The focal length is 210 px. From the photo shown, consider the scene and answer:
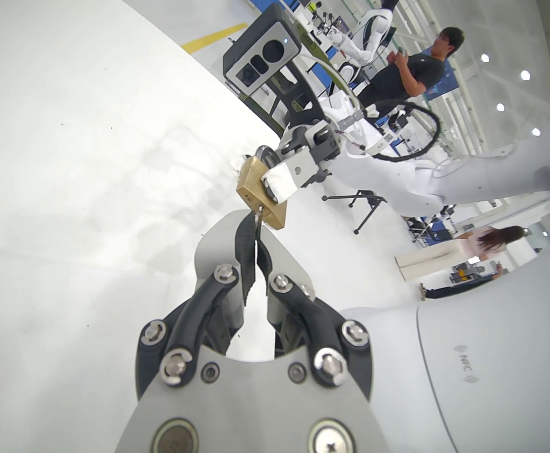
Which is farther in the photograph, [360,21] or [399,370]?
[360,21]

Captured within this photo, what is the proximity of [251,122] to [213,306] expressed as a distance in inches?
20.91

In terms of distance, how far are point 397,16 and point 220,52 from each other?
13.633ft

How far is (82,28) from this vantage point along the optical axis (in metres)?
0.275

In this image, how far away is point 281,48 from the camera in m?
0.159

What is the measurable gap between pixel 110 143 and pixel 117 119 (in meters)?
0.045

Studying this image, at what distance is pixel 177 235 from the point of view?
247mm

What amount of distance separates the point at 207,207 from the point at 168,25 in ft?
8.388

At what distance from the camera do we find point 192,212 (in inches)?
10.86

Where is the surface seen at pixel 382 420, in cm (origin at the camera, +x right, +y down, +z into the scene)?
(13.7, 21.6, 21.4)

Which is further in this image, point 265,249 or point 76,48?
point 76,48

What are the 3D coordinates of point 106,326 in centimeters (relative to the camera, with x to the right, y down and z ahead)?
(-12.8, 8.2, 16.4)

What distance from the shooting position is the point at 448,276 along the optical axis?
155.94 inches

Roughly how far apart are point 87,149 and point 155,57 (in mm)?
280

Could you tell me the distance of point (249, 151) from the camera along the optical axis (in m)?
0.446

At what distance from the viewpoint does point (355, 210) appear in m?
3.018

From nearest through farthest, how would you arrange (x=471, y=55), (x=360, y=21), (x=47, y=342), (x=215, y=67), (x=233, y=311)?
(x=233, y=311) → (x=47, y=342) → (x=360, y=21) → (x=215, y=67) → (x=471, y=55)

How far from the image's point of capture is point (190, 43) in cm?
192.1

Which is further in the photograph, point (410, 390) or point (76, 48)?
point (76, 48)

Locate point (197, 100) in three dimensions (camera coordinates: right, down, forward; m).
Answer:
(-0.125, -0.255, 0.399)

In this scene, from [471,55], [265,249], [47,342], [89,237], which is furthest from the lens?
[471,55]

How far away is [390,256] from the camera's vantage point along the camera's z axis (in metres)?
3.251

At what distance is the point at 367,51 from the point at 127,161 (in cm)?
229.8
